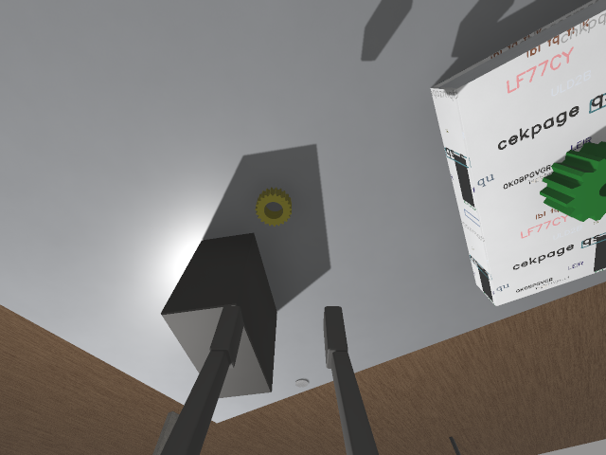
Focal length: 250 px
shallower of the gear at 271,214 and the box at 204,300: The box.
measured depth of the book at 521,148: 169 millimetres.
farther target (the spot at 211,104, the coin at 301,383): The coin at 301,383.
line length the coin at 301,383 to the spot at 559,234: 340 millimetres.
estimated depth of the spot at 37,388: 1858 millimetres.
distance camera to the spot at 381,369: 1884 millimetres.
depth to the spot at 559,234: 207 millimetres.
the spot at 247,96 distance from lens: 175 millimetres.
